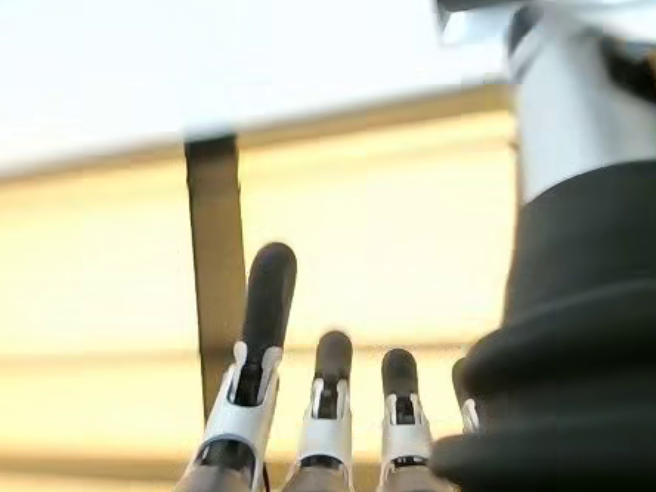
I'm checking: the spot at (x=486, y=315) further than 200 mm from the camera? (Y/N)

Y.

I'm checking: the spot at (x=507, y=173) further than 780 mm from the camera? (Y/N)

N.

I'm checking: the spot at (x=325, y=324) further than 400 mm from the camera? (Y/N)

Y.

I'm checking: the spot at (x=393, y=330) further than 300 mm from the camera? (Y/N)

Y.

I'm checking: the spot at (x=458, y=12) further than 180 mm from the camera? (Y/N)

Y.

